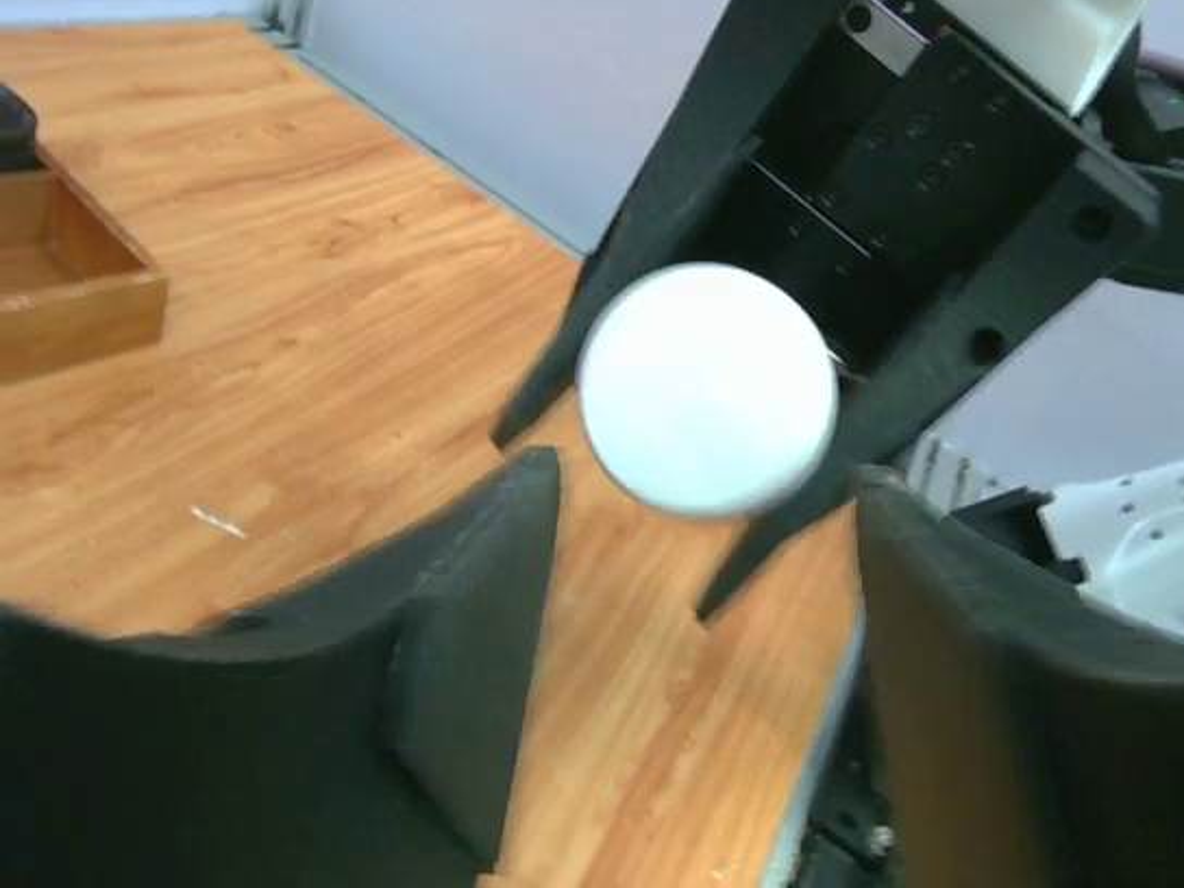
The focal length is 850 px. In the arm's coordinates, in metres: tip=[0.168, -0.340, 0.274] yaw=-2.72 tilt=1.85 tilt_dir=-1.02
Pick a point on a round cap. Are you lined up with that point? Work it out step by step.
Round cap: at (708, 375)
Going straight down, the gripper lands at: (705, 479)
Offset right in the picture: about -0.008 m
Offset up in the picture: about 0.004 m
Picture right, in the arm's axes = (cos(yaw), sin(yaw)) = (cos(-2.72), sin(-2.72)) = (-0.912, -0.409)
Picture up, in the arm's axes = (-sin(yaw), cos(yaw)) = (0.409, -0.912)
Move = offset right * picture right + offset up * picture up = -0.008 * (-0.912, -0.409) + 0.004 * (0.409, -0.912) = (0.009, 0.000) m
Target = tip + move = (0.168, -0.340) + (0.009, 0.000) = (0.177, -0.340) m
Length of the move = sqrt(0.009^2 + 0.000^2) = 0.009 m
Lined up (within 0.02 m)? 0.009 < 0.02, so yes
